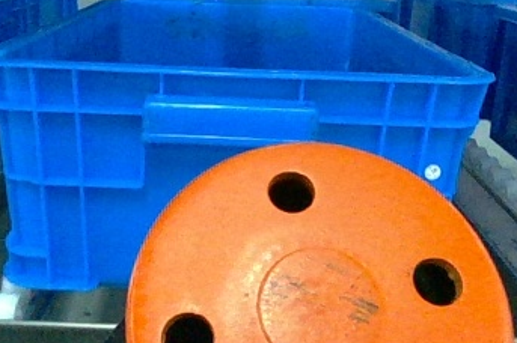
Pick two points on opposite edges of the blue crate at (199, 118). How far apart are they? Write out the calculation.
Actual span ≈ 32.0 cm
Edges: (4, 172), (445, 52)
Span in pixels = √((445 − 4)² + (172 − 52)²) = 457 px
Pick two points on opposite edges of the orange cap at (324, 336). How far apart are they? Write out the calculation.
Actual span ≈ 4.2 cm
Edges: (127, 336), (511, 336)
Span in pixels = 511 − 127 = 384 px
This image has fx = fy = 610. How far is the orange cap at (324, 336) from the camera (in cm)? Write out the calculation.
Depth = focal length × actual span / span in pixels = 610 × 4.2 / 384 = 6.7 cm
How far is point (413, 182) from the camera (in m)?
0.073
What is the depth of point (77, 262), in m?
0.407
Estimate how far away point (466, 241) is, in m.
0.070
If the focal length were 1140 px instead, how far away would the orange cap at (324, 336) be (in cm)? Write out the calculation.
Depth = focal length × actual span / span in pixels = 1140 × 4.2 / 384 = 12.5 cm
